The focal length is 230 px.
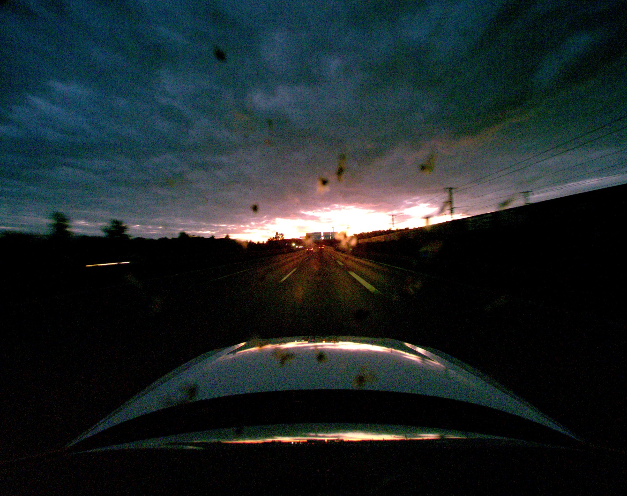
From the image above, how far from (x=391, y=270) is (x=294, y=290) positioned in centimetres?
795

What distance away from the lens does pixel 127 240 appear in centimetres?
4481

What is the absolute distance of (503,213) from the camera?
27215 millimetres

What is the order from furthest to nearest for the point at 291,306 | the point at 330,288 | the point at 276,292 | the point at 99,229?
the point at 99,229 → the point at 330,288 → the point at 276,292 → the point at 291,306

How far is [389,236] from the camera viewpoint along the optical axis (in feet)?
237

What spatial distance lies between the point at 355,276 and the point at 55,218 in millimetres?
50113

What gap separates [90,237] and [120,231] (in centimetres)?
447

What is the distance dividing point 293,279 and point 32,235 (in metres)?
43.7

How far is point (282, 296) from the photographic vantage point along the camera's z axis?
7.31 meters

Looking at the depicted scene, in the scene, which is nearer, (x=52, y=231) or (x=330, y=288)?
(x=330, y=288)

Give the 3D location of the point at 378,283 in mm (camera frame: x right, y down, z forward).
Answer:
(2471, 1484, 9628)

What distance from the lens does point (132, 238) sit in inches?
2037

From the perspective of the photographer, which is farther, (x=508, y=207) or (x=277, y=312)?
(x=508, y=207)

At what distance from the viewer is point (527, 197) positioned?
61.6 metres

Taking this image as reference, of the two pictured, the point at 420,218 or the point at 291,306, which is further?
the point at 420,218

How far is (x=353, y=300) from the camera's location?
6.58m

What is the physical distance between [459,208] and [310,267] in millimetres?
50399

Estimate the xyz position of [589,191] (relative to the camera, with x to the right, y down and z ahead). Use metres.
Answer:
(21.37, -4.25, 18.42)

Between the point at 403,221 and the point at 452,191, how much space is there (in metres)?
45.7

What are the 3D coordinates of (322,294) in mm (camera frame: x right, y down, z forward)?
(142, 1504, 7435)

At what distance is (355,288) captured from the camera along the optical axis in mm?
8500

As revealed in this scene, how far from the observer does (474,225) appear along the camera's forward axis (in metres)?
32.4

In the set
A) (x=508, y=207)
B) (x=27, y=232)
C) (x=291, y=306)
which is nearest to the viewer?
(x=291, y=306)
